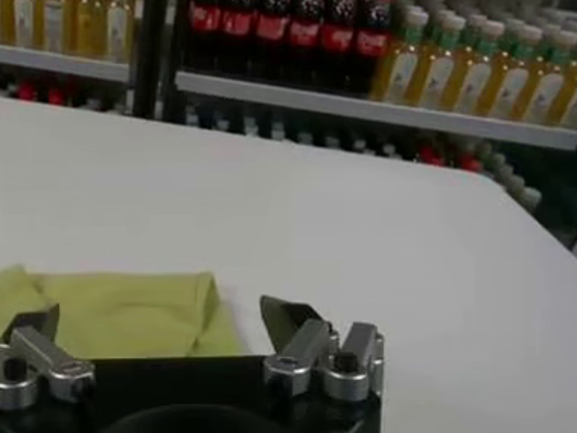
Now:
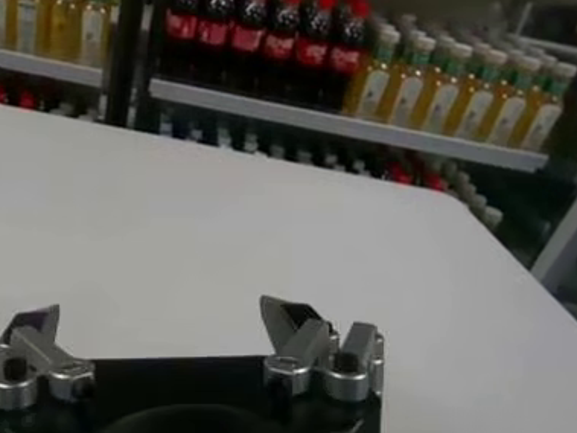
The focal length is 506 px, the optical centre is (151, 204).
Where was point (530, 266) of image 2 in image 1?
[572, 247]
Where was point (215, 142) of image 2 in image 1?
[242, 131]
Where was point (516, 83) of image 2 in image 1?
[553, 58]
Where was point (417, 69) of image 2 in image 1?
[447, 49]
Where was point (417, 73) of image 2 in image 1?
[447, 54]
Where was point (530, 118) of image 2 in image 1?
[569, 94]
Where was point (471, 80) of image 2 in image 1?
[504, 57]
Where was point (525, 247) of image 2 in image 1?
[566, 228]
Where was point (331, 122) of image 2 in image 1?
[358, 107]
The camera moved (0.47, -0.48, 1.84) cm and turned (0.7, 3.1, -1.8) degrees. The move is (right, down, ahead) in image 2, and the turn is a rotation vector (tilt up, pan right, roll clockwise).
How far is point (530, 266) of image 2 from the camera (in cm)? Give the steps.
Same point in image 1: (572, 247)
Lens distortion: small
With the camera's turn undone = (572, 247) rotated by (-0.7, -3.1, 1.8) degrees = (527, 264)
Shift in x = 527 − 530 = -3 px, too small to triangulate
Depth by eye ≈ 107.7 cm
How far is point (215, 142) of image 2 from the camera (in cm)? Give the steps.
Same point in image 1: (242, 131)
Lens distortion: small
With the camera's turn undone = (242, 131) rotated by (-0.7, -3.1, 1.8) degrees = (216, 140)
Shift in y = 140 − 142 = -2 px, too small to triangulate
Depth by eye ≈ 126.3 cm
